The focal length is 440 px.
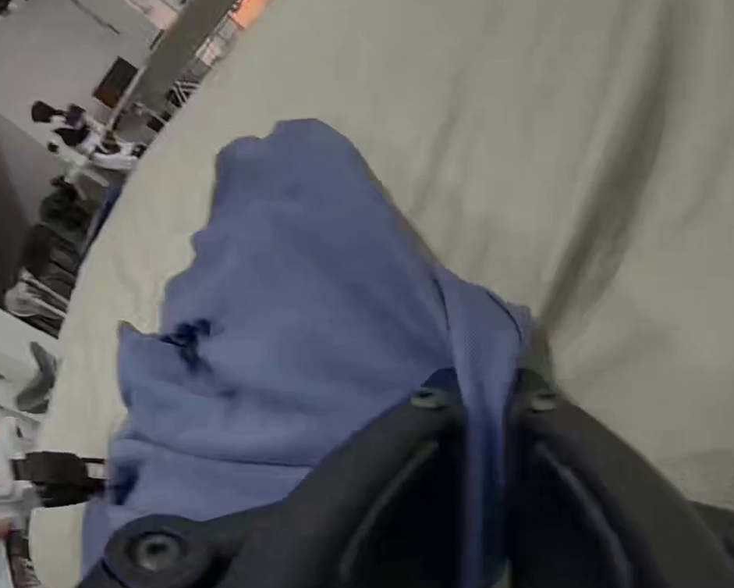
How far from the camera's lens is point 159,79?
1353mm

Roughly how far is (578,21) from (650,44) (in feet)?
0.127

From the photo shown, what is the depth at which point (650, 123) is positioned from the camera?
102 millimetres

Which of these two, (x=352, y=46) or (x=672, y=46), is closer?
(x=672, y=46)

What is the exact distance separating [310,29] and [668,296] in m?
0.433

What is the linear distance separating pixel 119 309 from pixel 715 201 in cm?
63.5

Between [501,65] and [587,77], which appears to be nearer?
[587,77]

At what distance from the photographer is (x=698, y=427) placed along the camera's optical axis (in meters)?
0.079

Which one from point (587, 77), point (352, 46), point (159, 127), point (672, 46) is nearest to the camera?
point (672, 46)

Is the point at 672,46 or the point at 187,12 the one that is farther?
the point at 187,12

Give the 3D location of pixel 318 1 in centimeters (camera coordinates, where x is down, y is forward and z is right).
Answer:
(-33.1, 44.2, -7.4)

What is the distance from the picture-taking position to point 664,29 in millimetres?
102

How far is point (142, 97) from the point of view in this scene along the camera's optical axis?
1.379m

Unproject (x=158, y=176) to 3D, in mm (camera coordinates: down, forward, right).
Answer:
(-182, 732, -379)

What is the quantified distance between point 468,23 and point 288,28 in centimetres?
38.4

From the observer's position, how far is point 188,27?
1.201 meters

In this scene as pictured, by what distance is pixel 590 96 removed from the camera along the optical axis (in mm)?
121

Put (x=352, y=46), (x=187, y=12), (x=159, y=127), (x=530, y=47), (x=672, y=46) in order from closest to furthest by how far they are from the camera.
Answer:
(x=672, y=46), (x=530, y=47), (x=352, y=46), (x=187, y=12), (x=159, y=127)

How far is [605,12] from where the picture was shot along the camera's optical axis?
0.124 m

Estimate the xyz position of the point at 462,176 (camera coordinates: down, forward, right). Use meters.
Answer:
(-0.044, 0.159, 0.035)

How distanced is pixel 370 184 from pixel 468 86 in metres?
0.062

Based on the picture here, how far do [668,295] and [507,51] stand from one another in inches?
5.02

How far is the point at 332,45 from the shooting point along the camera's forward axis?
32.6cm
